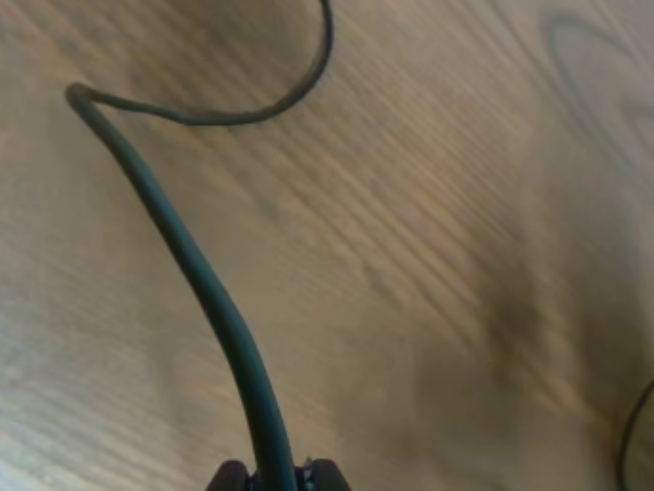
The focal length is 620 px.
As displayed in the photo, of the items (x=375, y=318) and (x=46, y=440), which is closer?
(x=46, y=440)

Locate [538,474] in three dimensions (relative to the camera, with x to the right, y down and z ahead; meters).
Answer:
(0.153, 0.167, 0.453)

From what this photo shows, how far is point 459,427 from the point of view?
16.43 inches

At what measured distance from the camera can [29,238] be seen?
28.7 cm

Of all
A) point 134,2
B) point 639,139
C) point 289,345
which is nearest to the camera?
point 134,2

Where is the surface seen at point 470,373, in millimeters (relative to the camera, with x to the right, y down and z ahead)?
(96, 88, 424)

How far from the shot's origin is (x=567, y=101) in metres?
0.483

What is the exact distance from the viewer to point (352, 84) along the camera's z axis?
386 millimetres

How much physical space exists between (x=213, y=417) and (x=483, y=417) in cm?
19.8

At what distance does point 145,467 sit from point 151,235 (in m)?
0.121

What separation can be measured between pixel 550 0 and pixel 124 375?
0.402 metres

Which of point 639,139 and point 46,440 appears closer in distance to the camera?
point 46,440

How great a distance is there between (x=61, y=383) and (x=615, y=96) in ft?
1.501

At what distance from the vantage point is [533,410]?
17.84 inches

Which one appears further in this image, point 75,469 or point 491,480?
point 491,480

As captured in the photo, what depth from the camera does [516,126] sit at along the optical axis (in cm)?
45.5

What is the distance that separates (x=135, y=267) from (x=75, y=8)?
0.132 metres

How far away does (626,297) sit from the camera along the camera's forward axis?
0.509 metres

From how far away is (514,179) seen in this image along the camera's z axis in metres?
0.452

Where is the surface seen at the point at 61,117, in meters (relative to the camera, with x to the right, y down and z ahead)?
(-0.131, -0.063, 0.297)

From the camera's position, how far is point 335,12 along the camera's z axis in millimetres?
382

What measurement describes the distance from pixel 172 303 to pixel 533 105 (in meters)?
0.301

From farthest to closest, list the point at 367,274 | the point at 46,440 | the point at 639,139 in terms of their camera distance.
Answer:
the point at 639,139, the point at 367,274, the point at 46,440
